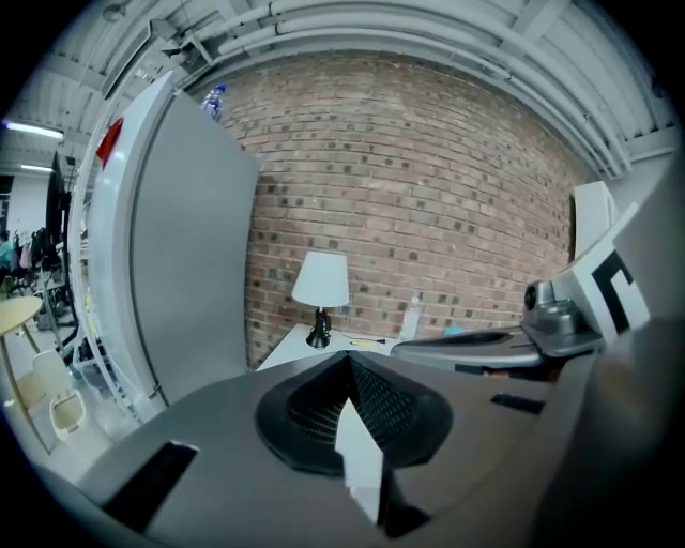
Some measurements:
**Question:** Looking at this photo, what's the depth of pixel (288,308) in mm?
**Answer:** 767 millimeters

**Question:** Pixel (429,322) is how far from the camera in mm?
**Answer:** 716 millimeters

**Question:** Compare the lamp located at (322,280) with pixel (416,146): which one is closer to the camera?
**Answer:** the lamp located at (322,280)

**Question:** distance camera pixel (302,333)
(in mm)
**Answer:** 679 millimeters

